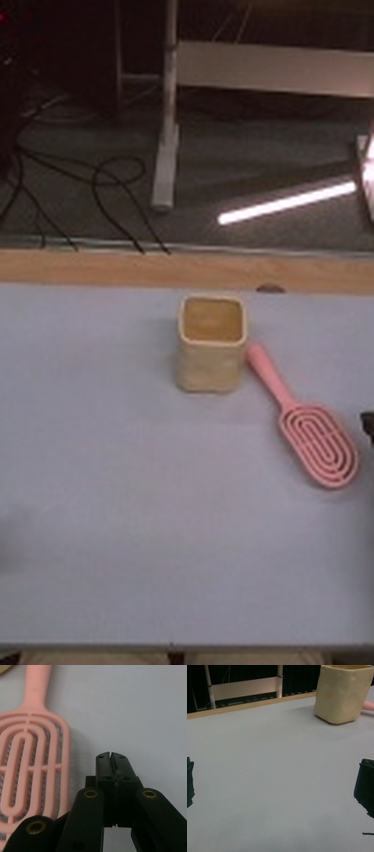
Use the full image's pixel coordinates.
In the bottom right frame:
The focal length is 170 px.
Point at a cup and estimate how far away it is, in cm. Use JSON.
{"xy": [344, 691], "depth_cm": 32.4}
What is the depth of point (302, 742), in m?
0.320
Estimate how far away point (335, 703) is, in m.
0.343
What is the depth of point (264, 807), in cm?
20.5
